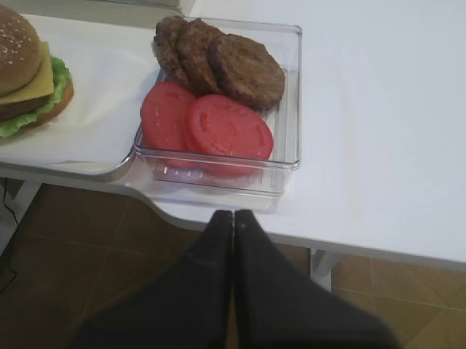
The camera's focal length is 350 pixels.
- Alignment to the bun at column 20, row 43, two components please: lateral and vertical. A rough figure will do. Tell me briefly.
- Slide 189 mm left and 56 mm up.
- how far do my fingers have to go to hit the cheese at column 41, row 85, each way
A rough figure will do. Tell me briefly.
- It's 177 mm left, 20 mm up and 236 mm forward.
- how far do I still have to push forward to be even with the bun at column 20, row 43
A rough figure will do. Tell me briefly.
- It's 237 mm.
